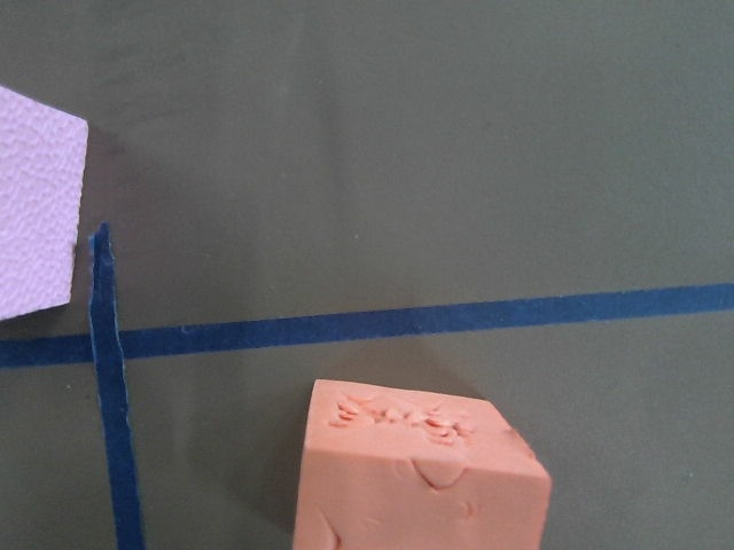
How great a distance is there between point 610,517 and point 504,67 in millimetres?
165

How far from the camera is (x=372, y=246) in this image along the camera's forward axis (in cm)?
18.2

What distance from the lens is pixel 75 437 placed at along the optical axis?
182 millimetres

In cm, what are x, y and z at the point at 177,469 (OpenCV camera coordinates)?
(-6.6, 6.6, 18.5)

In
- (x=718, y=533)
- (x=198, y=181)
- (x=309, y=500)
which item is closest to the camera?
(x=309, y=500)

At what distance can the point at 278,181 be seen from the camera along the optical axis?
0.179 m

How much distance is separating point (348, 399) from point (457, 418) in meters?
0.034

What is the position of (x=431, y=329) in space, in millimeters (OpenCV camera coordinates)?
(22, 18, 185)

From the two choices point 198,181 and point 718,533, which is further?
point 718,533

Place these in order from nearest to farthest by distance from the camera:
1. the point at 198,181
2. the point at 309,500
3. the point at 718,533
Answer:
the point at 309,500 < the point at 198,181 < the point at 718,533

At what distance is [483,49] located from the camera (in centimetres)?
17.8

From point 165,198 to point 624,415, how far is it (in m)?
0.177

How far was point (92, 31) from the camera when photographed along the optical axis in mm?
171

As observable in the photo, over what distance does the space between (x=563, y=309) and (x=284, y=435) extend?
0.351ft

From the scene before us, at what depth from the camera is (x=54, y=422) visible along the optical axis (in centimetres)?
18.1

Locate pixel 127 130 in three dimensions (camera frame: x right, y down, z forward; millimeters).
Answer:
(-78, -49, 174)

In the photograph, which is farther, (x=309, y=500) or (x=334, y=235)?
(x=334, y=235)

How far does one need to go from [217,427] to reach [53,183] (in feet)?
0.307

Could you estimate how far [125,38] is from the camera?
172 millimetres

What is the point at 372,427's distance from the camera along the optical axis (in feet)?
0.473

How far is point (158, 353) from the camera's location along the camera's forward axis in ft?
0.594

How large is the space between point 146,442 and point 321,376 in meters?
0.064

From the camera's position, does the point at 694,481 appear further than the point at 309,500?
Yes
